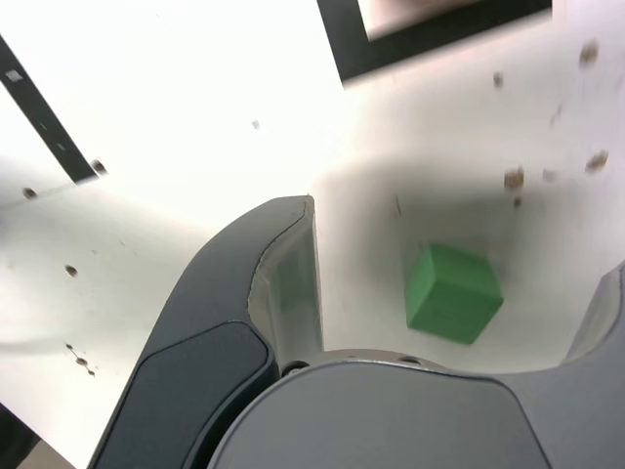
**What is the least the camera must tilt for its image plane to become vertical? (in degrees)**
57°

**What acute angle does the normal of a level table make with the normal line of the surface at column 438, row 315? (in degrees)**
2°

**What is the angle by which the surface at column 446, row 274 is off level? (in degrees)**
89°

